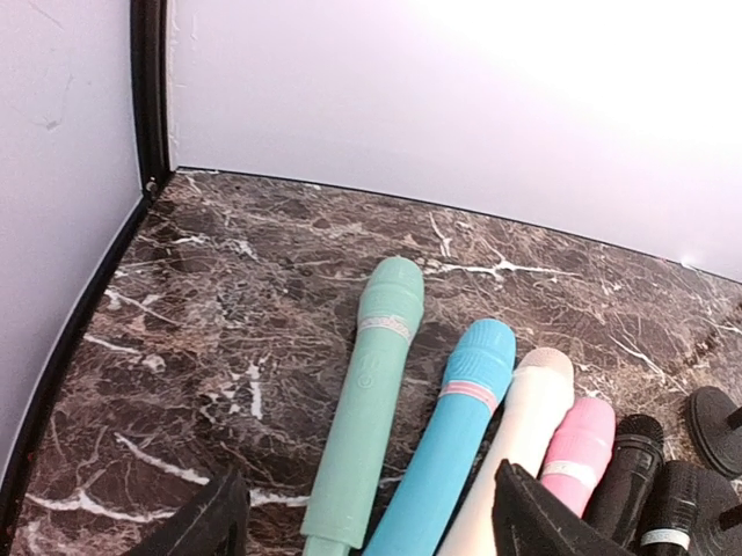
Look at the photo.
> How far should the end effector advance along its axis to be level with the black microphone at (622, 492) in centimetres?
Estimated 5.6 centimetres.
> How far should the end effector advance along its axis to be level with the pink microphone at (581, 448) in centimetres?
Estimated 8.4 centimetres.
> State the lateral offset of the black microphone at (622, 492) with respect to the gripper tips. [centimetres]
For the black microphone at (622, 492): 16.2 centimetres to the right.
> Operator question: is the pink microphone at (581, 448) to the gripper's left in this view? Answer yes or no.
No
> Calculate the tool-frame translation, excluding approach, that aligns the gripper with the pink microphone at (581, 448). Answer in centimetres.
To line the gripper up with the pink microphone at (581, 448) in its own frame, it should move 13.4 centimetres to the right and 9.3 centimetres down.
